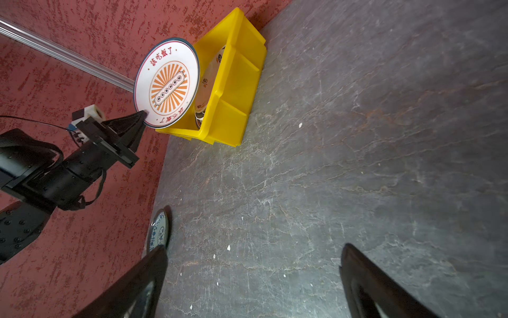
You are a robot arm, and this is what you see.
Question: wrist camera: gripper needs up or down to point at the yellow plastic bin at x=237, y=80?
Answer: up

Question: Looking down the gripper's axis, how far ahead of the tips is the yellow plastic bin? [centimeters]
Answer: 31.2

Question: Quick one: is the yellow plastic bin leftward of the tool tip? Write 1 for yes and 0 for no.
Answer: 1

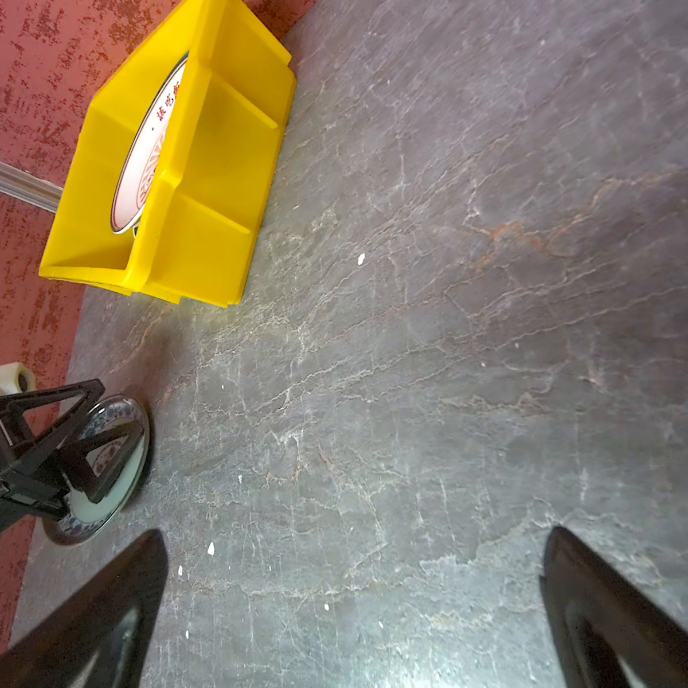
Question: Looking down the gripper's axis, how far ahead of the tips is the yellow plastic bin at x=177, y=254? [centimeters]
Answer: 23.3

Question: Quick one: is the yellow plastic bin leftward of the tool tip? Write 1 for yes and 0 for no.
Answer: 1

